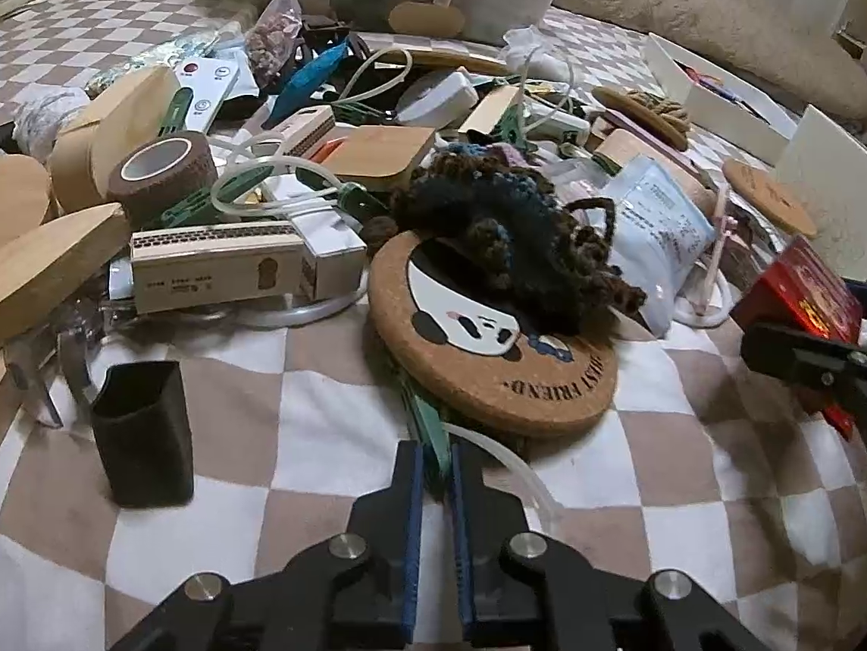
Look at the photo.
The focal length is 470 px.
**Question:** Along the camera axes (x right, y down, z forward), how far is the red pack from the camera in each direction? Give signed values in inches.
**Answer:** 5.6, -0.7, 5.4

